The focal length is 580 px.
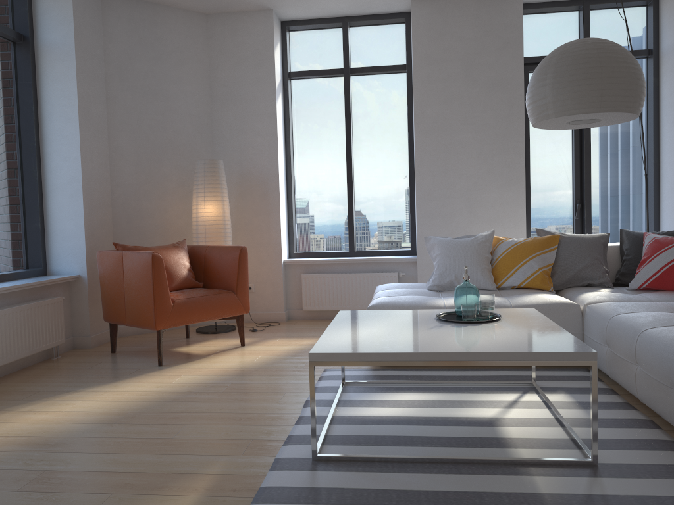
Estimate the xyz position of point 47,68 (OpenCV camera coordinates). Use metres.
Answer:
(-2.30, -1.46, 4.63)

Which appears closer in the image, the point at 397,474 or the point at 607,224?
the point at 397,474

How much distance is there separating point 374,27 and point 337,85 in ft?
2.23

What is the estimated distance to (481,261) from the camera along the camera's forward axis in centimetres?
428

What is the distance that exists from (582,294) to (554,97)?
4.90ft

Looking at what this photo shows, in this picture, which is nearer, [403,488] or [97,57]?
[403,488]

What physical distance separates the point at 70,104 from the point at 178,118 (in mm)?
1049

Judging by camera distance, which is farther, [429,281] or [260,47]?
[260,47]

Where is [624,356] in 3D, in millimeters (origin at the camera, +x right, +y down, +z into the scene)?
(1427, 518, 2900)

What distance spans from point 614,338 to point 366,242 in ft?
10.6

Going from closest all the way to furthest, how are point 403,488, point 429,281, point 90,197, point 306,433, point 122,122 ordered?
1. point 403,488
2. point 306,433
3. point 429,281
4. point 90,197
5. point 122,122

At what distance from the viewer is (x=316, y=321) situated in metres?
5.66

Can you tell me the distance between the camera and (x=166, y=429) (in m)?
2.77

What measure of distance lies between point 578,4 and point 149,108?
414 cm

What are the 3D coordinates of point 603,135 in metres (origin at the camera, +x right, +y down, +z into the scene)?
(2.60, -1.14, 5.69)

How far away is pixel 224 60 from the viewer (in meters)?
5.63

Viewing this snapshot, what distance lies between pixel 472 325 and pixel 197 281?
270cm

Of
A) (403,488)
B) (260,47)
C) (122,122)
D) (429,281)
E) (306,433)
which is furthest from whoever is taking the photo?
(260,47)

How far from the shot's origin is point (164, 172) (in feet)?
17.7

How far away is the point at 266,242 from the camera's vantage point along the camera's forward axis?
5677 millimetres

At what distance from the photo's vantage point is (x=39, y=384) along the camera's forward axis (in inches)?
144

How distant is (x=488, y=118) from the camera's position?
5.36 meters

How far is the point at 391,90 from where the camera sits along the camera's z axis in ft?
19.4
